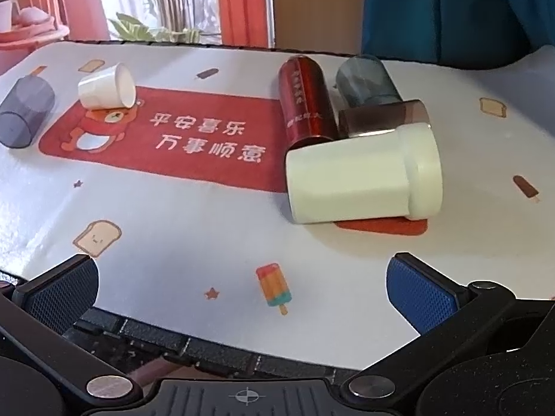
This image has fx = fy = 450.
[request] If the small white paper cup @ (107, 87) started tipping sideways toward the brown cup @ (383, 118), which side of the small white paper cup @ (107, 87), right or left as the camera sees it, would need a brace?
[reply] right
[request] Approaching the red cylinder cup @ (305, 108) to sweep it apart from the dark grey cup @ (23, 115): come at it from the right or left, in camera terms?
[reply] left
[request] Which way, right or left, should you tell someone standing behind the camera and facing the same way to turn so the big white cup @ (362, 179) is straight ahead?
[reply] right
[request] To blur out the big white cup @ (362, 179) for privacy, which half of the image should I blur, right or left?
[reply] right
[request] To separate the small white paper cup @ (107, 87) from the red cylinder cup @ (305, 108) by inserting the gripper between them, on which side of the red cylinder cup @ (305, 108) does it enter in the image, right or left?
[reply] left
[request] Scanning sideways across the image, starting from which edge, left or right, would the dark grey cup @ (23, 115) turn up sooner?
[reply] left
